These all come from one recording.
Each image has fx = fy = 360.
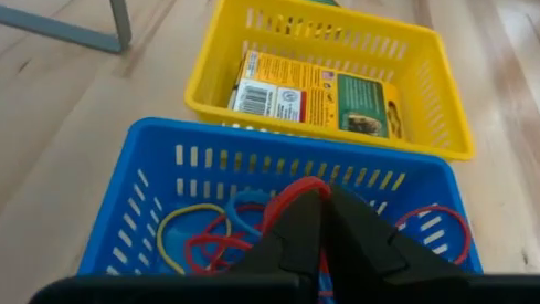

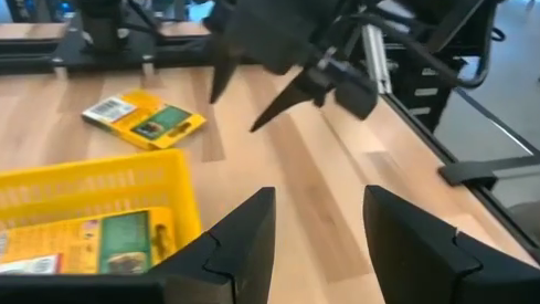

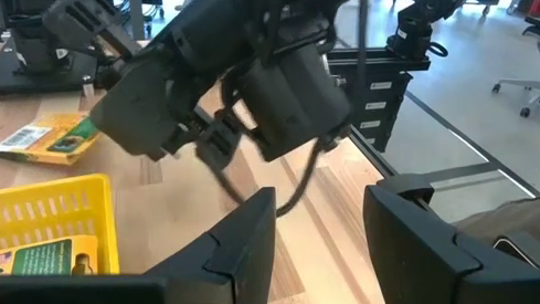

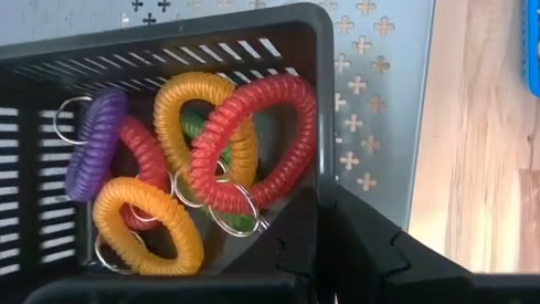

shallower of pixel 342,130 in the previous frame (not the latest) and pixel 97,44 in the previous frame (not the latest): pixel 342,130 in the previous frame (not the latest)
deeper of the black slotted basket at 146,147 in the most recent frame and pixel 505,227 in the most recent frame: pixel 505,227 in the most recent frame
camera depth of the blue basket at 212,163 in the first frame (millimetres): 177
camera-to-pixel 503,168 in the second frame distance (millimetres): 1741
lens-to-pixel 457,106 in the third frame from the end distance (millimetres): 2210
